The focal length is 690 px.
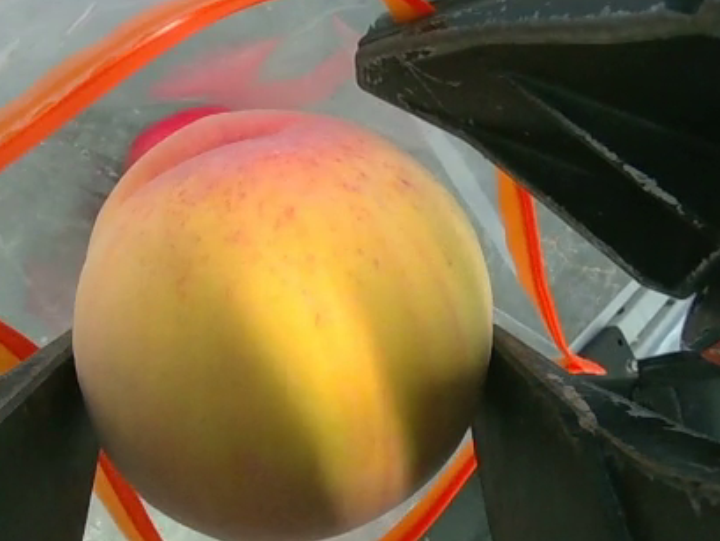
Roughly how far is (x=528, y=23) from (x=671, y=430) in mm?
62

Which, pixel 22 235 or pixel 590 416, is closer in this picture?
pixel 590 416

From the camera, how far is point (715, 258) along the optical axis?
0.385 ft

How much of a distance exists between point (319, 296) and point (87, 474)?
0.203 feet

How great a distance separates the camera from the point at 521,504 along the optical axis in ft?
0.37

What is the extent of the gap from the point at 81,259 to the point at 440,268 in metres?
0.28

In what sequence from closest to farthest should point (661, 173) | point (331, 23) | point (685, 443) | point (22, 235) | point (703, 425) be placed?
point (685, 443) → point (661, 173) → point (22, 235) → point (703, 425) → point (331, 23)

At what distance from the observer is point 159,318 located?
0.306 feet

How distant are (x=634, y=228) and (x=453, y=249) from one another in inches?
1.67

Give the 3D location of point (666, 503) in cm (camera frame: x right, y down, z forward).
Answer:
(3.0, 2.3, 7.0)

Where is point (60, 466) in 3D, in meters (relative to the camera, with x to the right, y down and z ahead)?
(-0.049, 0.032, 0.108)

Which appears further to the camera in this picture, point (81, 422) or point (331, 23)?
point (331, 23)

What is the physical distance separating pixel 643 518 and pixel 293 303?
4.7 centimetres

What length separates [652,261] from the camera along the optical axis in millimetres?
131

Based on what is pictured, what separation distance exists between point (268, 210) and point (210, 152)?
0.02m

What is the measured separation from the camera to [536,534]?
0.351 ft

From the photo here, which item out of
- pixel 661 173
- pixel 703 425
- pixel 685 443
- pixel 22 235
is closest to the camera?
pixel 685 443

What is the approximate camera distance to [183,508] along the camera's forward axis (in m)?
0.10

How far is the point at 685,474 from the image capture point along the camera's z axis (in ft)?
0.24

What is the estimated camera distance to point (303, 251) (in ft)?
0.31

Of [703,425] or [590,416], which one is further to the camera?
[703,425]

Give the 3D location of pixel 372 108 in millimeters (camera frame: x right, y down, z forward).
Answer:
(8, -114, 484)

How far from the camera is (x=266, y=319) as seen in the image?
0.09 meters
